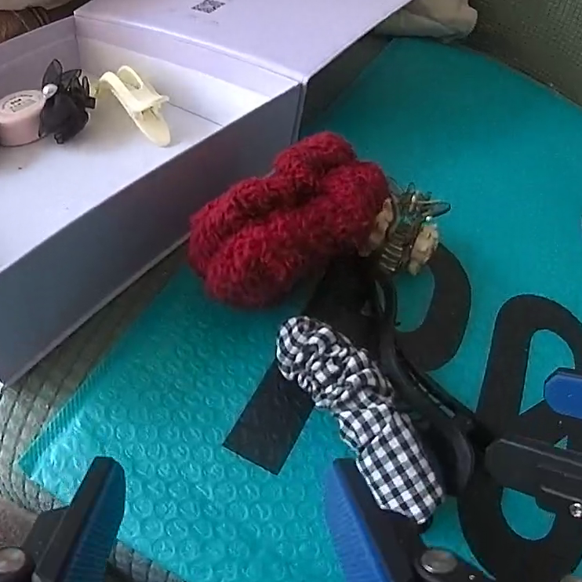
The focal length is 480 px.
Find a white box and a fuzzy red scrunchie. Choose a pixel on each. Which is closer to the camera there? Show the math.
White box: at (252, 16), depth ≈ 28.3 cm
Fuzzy red scrunchie: at (273, 228), depth ≈ 17.8 cm
Depths: 17.8 < 28.3
Closer to the camera: fuzzy red scrunchie
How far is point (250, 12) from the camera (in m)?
0.286
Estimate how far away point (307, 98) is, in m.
0.347
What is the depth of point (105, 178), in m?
0.275
